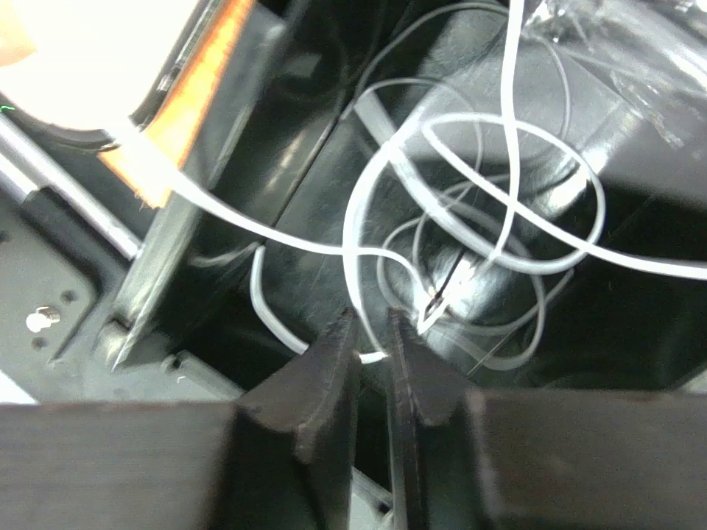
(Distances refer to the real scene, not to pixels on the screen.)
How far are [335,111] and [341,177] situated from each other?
26mm

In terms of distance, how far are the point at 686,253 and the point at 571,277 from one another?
0.115 feet

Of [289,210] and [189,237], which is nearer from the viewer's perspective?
[189,237]

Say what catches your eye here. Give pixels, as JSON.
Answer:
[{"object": "white cable", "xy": [507, 99]}]

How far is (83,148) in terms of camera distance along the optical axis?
0.609ft

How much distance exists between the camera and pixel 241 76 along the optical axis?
94 mm

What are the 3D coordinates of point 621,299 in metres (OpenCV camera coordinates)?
(0.091, 0.012, 0.158)

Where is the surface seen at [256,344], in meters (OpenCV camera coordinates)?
(-0.039, 0.032, 0.194)

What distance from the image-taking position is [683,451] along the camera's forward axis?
3.1 cm

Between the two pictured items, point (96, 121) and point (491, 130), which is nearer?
point (491, 130)

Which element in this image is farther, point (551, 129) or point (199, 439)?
point (551, 129)

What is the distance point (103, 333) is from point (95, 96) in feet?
0.336

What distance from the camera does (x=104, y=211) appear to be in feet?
0.740

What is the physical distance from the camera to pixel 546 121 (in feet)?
0.483

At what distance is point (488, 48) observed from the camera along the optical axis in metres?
0.145

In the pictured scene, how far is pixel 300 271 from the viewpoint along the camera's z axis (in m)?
0.195

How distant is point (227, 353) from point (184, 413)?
0.152 m

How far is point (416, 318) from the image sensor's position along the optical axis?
187 millimetres
